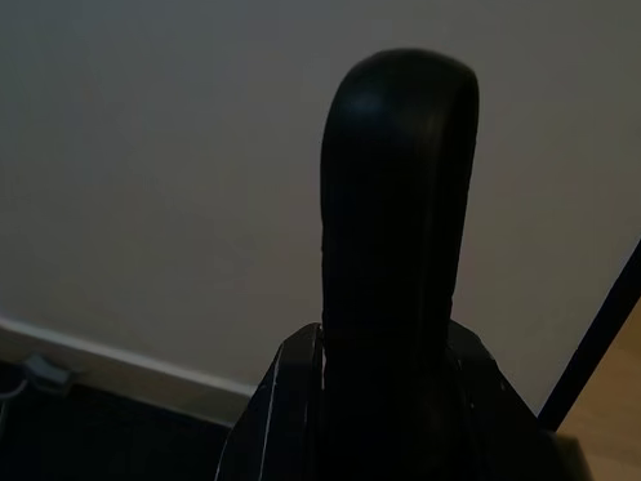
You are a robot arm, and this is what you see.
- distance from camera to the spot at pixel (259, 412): 3 inches.
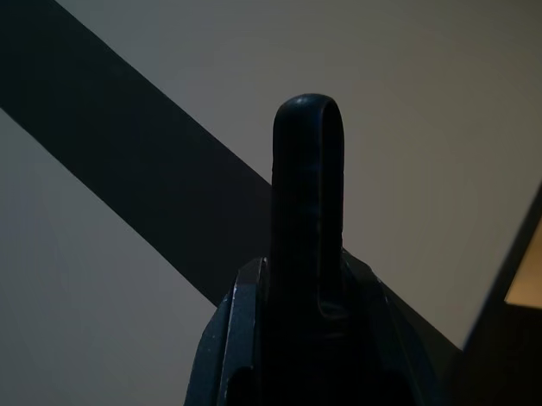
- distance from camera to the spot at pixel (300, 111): 3 inches.
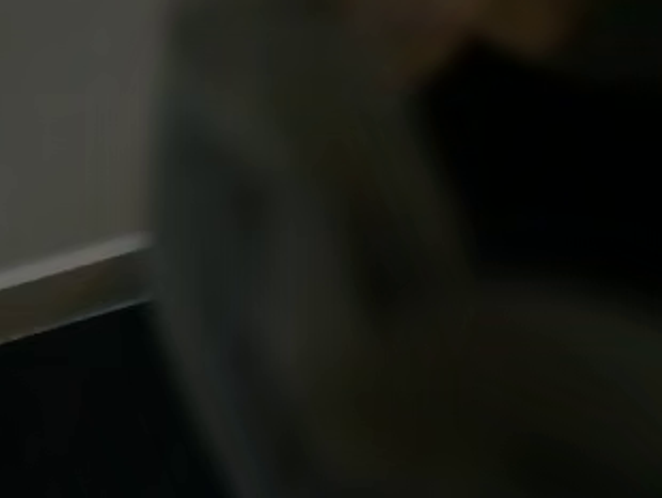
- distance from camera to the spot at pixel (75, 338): 30 inches.
